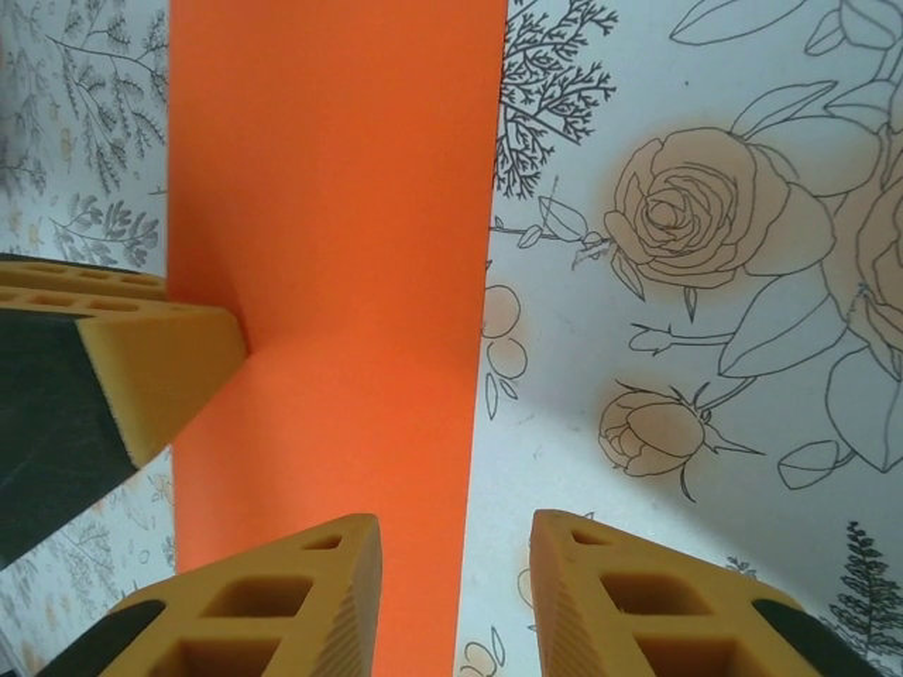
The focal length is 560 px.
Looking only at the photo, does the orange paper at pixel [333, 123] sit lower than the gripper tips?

No.

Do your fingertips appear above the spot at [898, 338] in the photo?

No.

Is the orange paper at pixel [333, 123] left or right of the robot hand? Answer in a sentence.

To line up with the orange paper, the gripper must shift left.

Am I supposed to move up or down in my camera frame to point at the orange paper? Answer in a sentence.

As shown by the wrist cam, the gripper reaches the orange paper in aim by moving up.

